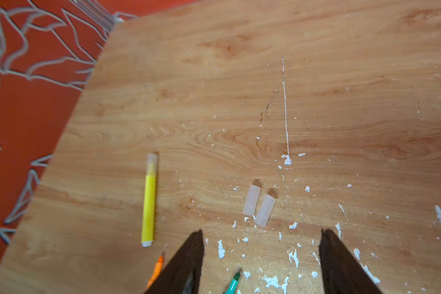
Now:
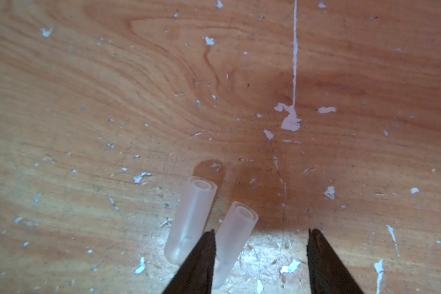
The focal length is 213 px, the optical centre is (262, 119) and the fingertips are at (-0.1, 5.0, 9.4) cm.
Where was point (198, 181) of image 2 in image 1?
[254, 187]
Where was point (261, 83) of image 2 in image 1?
[275, 148]
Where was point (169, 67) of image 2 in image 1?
[245, 148]
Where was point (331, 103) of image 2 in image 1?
[303, 151]
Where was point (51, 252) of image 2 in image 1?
[206, 218]
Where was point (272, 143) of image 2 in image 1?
[281, 170]
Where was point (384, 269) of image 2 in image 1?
[341, 228]
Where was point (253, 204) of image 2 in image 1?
[275, 196]
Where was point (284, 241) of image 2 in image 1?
[289, 212]
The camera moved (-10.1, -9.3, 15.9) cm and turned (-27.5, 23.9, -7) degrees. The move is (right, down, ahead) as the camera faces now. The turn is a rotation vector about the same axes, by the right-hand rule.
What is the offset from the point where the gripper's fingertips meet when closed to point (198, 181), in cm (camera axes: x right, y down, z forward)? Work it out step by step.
Same point in image 1: (254, 187)
Lens distortion: small
Without the rotation = (254, 187) rotated by (27.5, -23.9, 7) degrees = (156, 75)
Parallax in y = 75 - 181 = -106 px
Pixels from centre = 75 - 119 = -44 px
Depth = (focal length × move down - pixels from centre × move ahead) / parallax = (213 × (-9.3) - (-44) × 15.9) / (-106) = (-1980.9 - (-699.6)) / (-106) = -1281.3 / (-106) = 12.1 cm
Right of the camera ≈ -3.6 cm
Down from the camera ≈ 3.3 cm
Offset = (right, down, depth) - fingertips = (-3.6, 3.3, 12.1) - (-0.1, 5.0, 9.4) = (-3.5, -1.7, 2.7) cm
Would closing now pinch that exact spot? no
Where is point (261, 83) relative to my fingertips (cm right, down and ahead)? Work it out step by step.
Same point in image 1: (275, 148)
Lens distortion: small
Without the rotation = (275, 148) rotated by (27.5, -23.9, 7) degrees = (182, 35)
Parallax in x = 182 - 261 = -79 px
Pixels from centre = 182 - 262 = -80 px
Depth = (focal length × move right - pixels from centre × move ahead) / parallax = (213 × (-10.1) - (-80) × 15.9) / (-79) = (-2151.3 - (-1272)) / (-79) = -879.3 / (-79) = 11.1 cm
Right of the camera = (x - centre x) × depth / focal length = (261 - 262) × 11.1 / 213 = -0.1 cm
Down from the camera = (y - centre y) × depth / focal length = (83 - 119) × 11.1 / 213 = -1.9 cm
Offset = (right, down, depth) - fingertips = (-0.1, -1.9, 11.1) - (-0.1, 5.0, 9.4) = (0.0, -6.9, 1.7) cm
Would closing now pinch that exact spot? no
